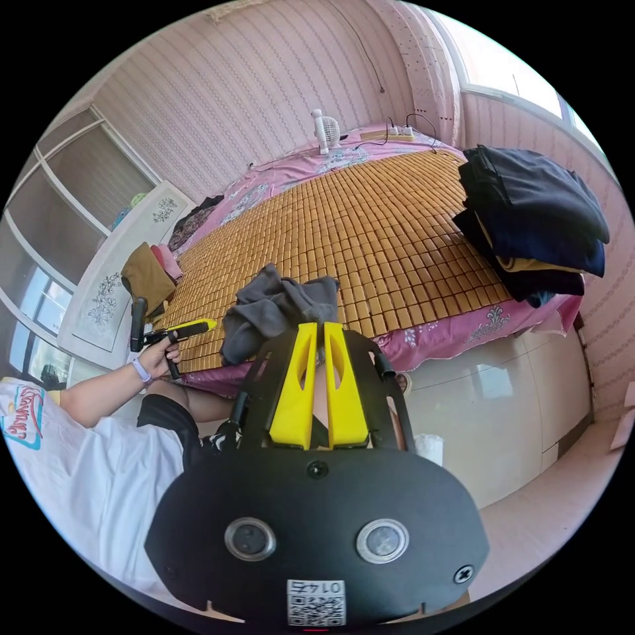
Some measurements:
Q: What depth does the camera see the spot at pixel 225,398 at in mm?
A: ~641mm
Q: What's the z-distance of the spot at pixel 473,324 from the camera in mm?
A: ~266mm
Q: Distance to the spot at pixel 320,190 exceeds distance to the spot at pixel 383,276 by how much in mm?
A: ~254mm
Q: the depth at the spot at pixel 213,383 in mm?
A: ~462mm
